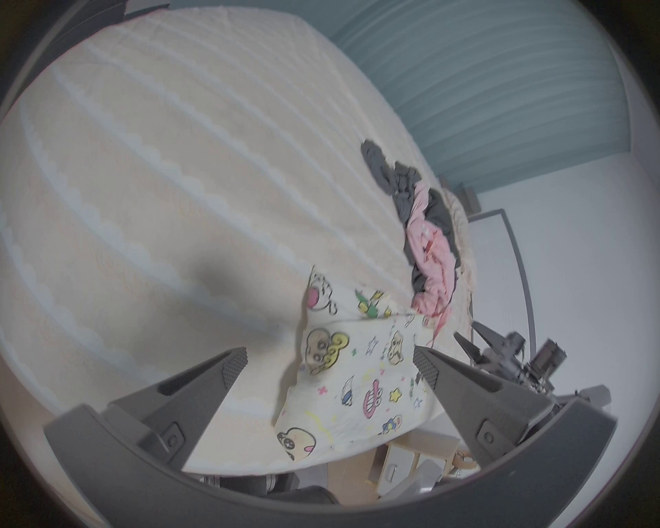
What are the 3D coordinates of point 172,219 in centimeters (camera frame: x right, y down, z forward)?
(-13.3, -3.8, 11.9)

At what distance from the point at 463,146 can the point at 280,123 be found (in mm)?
1672

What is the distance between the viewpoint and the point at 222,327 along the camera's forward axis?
0.13 meters

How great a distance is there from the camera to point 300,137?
0.795ft

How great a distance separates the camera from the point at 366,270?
29.0 centimetres

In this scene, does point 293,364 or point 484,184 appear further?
point 484,184

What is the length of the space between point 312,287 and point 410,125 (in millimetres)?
1577

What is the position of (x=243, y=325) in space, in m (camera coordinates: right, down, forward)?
(-0.077, 0.055, 0.147)

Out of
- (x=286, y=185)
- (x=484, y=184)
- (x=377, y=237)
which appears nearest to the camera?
(x=286, y=185)

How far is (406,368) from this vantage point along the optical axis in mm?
238

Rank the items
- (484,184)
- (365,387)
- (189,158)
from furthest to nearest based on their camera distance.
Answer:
(484,184), (365,387), (189,158)

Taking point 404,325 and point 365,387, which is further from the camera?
point 404,325

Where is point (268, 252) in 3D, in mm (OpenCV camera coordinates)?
(-62, -12, 179)

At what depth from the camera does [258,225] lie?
176 millimetres

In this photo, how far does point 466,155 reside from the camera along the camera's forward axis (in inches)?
45.22

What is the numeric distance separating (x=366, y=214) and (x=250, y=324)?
0.27 meters

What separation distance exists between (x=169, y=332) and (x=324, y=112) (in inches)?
17.11

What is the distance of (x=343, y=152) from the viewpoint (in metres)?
0.32

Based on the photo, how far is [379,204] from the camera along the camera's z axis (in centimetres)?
36.9

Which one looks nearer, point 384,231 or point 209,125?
point 209,125

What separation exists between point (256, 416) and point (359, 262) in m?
0.24

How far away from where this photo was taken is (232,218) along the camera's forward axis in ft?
0.52

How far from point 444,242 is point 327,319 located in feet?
1.41
